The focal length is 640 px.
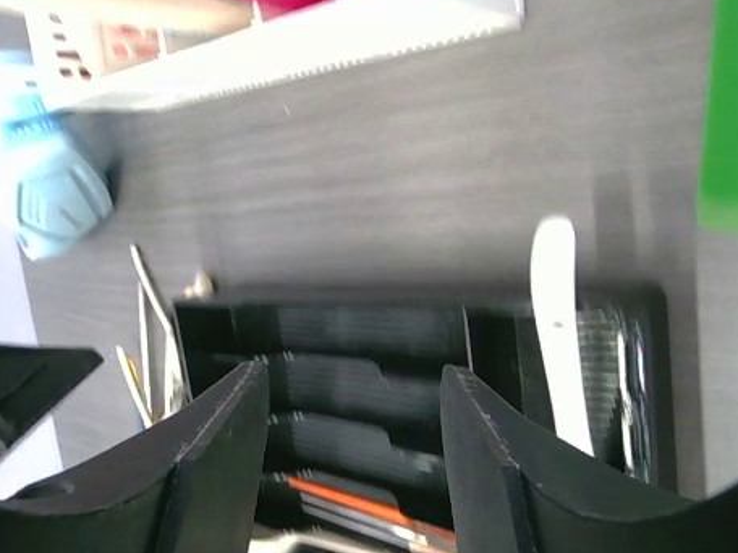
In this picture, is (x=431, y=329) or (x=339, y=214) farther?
(x=339, y=214)

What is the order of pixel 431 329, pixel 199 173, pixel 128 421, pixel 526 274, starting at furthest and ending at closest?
pixel 128 421 → pixel 199 173 → pixel 431 329 → pixel 526 274

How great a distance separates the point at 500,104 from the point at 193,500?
0.266 m

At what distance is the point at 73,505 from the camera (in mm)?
60

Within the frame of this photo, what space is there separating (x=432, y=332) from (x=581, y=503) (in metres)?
0.289

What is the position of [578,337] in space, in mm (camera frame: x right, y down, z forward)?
(82, 24, 247)

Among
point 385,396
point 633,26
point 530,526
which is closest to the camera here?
point 530,526

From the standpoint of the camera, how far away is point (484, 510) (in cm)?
9.5

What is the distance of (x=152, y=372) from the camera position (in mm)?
598

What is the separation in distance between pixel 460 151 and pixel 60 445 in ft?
2.340

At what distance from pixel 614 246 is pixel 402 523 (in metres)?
0.219

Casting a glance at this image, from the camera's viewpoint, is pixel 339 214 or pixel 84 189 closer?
pixel 339 214

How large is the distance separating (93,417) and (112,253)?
0.227m

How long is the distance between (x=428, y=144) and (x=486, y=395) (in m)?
0.241

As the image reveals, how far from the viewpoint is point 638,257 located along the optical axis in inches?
10.94

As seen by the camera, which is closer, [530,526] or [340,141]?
[530,526]

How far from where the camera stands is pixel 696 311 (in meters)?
0.266

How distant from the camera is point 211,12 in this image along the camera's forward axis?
308mm

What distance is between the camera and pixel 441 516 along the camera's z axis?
373 millimetres

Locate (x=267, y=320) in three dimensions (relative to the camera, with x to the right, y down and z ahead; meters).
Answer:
(-0.072, 0.032, 0.452)

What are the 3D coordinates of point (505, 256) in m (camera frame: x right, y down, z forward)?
(0.069, -0.010, 0.322)

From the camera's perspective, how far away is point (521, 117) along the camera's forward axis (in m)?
0.302

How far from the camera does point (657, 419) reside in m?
0.255
